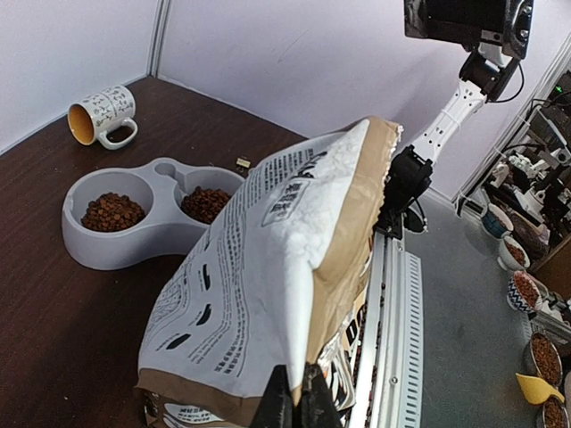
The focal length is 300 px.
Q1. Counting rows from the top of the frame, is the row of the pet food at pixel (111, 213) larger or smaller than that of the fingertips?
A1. smaller

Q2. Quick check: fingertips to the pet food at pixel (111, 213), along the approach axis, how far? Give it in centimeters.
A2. around 27.4 centimeters

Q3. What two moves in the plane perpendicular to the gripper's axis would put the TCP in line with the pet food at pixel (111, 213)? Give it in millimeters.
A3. 257 millimeters left / 52 millimeters down

